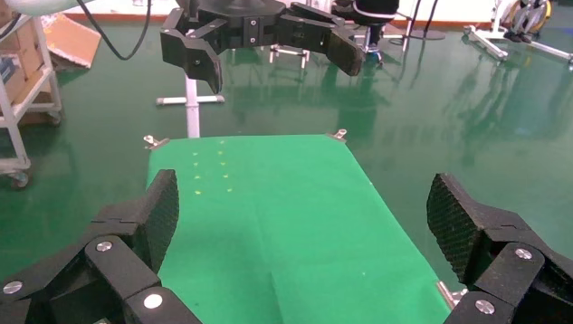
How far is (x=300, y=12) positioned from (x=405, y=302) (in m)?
0.579

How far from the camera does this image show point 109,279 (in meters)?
0.089

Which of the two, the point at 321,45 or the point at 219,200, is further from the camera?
the point at 219,200

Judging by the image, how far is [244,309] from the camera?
697mm

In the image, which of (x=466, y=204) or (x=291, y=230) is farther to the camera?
(x=291, y=230)

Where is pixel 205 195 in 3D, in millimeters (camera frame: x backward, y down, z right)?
(-958, 83, -198)

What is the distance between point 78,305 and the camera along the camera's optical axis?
0.094 m

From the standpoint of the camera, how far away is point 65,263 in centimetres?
9.5

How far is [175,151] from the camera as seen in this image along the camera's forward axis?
44.59 inches

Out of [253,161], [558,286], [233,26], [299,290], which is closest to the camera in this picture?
[558,286]

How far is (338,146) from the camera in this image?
116.9cm

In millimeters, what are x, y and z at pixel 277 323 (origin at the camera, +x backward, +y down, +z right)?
(-676, 277, -16)

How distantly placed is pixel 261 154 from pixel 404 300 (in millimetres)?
568

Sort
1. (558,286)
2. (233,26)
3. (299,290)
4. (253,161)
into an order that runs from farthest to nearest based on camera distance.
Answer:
(253,161)
(299,290)
(233,26)
(558,286)

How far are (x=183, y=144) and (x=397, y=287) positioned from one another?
0.726 metres

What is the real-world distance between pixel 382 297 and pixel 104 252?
2.309 ft

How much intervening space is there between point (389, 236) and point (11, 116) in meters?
1.808

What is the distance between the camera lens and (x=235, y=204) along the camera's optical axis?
0.935m

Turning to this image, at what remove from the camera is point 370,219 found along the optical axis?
903 millimetres

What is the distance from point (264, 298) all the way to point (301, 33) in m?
0.528

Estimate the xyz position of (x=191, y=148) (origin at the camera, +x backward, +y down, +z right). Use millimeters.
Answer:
(-1147, -38, -277)

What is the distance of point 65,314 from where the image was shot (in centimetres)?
9.3

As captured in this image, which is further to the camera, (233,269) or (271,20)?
(233,269)
